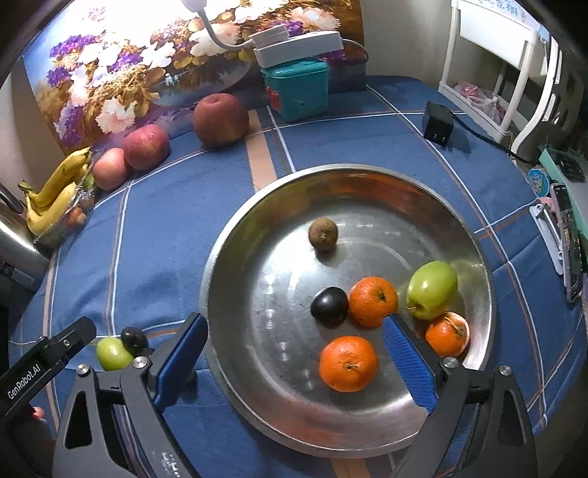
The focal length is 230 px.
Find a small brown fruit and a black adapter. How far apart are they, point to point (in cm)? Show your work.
Small brown fruit: pixel (323, 233), depth ≈ 17.7 cm
Black adapter: pixel (437, 121), depth ≈ 21.8 cm
Offset across the image ≈ 23.3 cm
Depth offset = 21.8 − 17.7 = 4.1 cm
Distance = √(offset across the image² + depth offset²) = √(23.3² + 4.1²) = 23.7 cm
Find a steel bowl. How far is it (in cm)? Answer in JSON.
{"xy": [264, 273], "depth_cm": 19.1}
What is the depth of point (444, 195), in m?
0.21
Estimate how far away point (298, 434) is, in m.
0.11
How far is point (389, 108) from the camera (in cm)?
28.9
